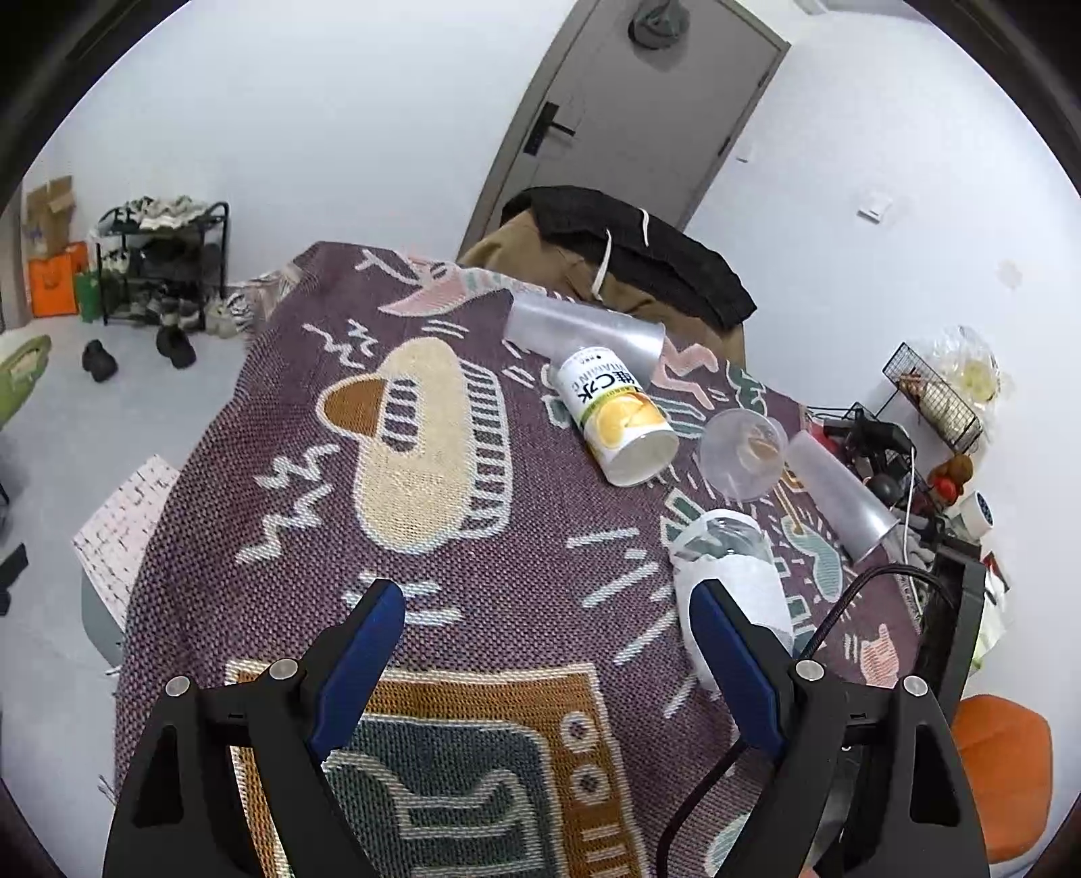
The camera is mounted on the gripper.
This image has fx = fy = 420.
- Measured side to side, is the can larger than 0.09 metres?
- no
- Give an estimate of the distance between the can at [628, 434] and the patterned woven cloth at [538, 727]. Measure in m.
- approx. 0.195 metres
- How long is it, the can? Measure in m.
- approx. 0.120 metres
